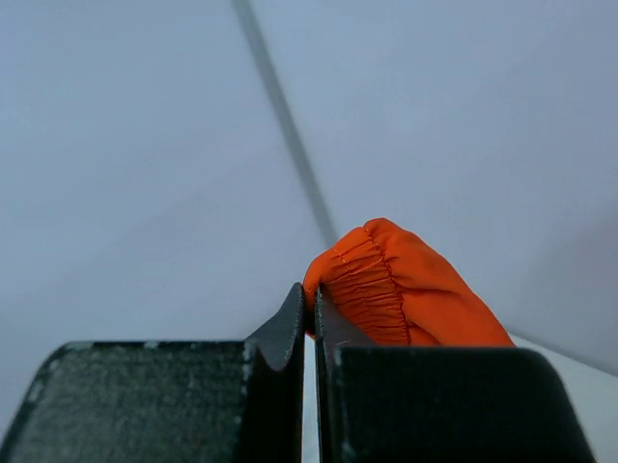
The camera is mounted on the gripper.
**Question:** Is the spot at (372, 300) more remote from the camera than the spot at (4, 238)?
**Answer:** Nope

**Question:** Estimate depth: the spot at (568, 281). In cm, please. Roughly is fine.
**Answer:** Approximately 64 cm.

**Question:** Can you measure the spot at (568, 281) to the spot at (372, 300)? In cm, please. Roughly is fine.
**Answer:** About 63 cm apart.

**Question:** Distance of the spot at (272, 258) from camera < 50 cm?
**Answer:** Nope

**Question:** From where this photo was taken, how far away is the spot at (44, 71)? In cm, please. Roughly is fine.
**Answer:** 68 cm.

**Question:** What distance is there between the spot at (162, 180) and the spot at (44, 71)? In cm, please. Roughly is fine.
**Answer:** 29 cm

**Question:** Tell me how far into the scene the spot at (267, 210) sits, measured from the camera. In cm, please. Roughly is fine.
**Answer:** Depth: 103 cm.

